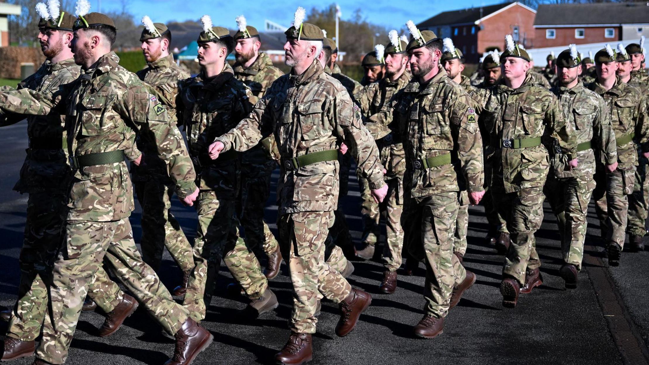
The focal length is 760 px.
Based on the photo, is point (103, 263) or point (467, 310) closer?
point (103, 263)

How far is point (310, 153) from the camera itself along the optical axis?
5.27 metres

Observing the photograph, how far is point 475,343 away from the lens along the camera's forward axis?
18.4 feet

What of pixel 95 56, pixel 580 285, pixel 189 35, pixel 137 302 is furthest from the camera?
pixel 189 35

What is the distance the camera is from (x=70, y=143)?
4777 mm

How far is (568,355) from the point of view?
5311 mm

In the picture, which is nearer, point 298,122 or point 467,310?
point 298,122

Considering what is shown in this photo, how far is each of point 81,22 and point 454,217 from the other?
121 inches

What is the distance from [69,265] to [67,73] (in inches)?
58.6

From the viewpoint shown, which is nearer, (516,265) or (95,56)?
(95,56)

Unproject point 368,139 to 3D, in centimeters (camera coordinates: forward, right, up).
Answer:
(532, 30, 30)

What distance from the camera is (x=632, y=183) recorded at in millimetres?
8224

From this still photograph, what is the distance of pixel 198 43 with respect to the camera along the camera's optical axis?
6117mm

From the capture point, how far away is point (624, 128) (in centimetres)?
839

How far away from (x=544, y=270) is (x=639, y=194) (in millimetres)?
1916

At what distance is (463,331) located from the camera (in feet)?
19.3

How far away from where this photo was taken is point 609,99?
8.42 metres

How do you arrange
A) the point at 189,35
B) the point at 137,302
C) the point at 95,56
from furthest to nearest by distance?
the point at 189,35 > the point at 137,302 > the point at 95,56

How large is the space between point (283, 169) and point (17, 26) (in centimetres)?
7401

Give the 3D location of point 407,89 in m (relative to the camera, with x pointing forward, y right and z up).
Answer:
(6.59, 0.72, 0.80)

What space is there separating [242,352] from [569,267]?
3271 millimetres

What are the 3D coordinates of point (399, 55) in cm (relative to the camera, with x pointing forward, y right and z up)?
(796, 78, 132)

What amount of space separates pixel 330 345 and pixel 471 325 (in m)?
1.21
